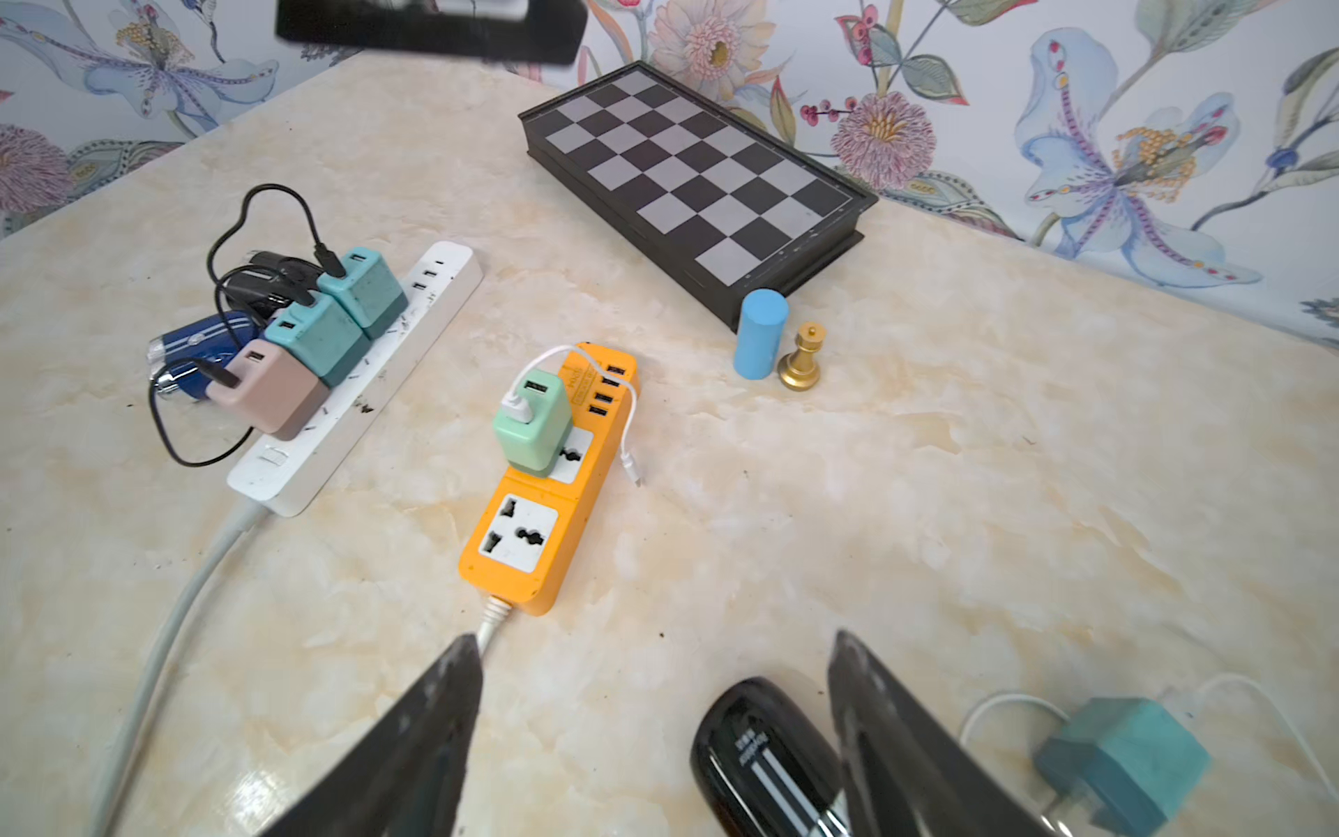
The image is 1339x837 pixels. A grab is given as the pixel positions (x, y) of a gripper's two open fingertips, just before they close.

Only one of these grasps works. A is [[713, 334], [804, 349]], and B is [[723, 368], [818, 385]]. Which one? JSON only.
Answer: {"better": "A", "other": "slips"}

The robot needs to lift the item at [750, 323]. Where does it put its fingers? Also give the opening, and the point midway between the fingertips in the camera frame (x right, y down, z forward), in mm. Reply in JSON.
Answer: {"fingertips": [[723, 333], [795, 348]], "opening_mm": 51, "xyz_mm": [74, -40, 329]}

